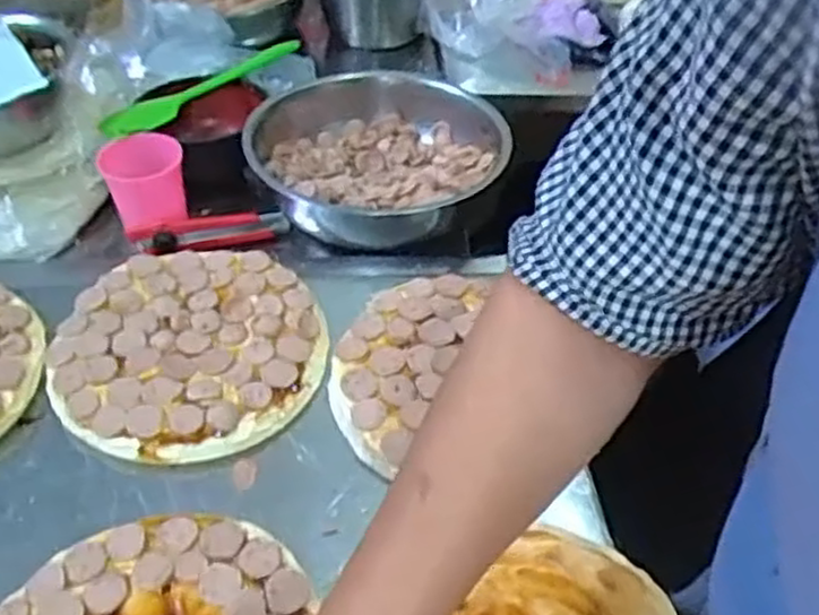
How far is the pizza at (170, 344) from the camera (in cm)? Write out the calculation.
Edge pixels: (46, 357), (328, 357)
Physical size: about 21.6 cm
Size in pixels = 328 - 46 = 282 px
Focal length: about 820 px
Distance = focal length * physical size / size in pixels = 820 * 21.6 / 282 = 62.8 cm
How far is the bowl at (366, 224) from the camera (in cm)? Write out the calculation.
Edge pixels: (242, 148), (513, 148)
Physical size: about 28.2 cm
Size in pixels = 513 - 242 = 271 px
Distance = focal length * physical size / size in pixels = 820 * 28.2 / 271 = 85.3 cm
